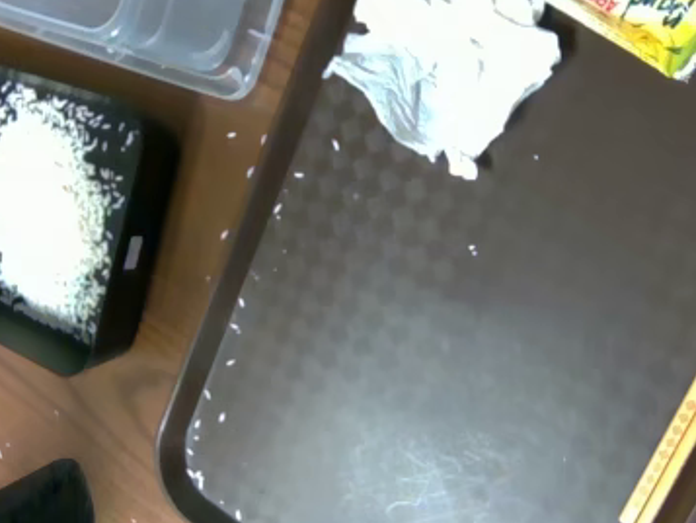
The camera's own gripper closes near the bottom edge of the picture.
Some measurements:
[request] Need the vertical delta between the gripper's pointing axis and the tissue seen at (x=455, y=55) in end-effector coordinates.
(A) 41 mm down
(B) 41 mm up
[reply] (B)
[request] Determine the axial distance between the fingertips and the brown serving tray seen at (x=416, y=422).
(A) 36 mm
(B) 67 mm
(C) 124 mm
(D) 229 mm
[reply] (D)
[request] Along the direction of approach, how far does the tissue seen at (x=455, y=55) lie ahead of the tips?
(A) 450 mm
(B) 275 mm
[reply] (B)
[request] In image terms, is the brown serving tray seen at (x=416, y=422) left of the end effector?
(A) Yes
(B) No
[reply] (B)
[request] Tell me which way, left or right, the TCP should go for the tissue seen at (x=455, y=55).
(A) right
(B) left
[reply] (A)
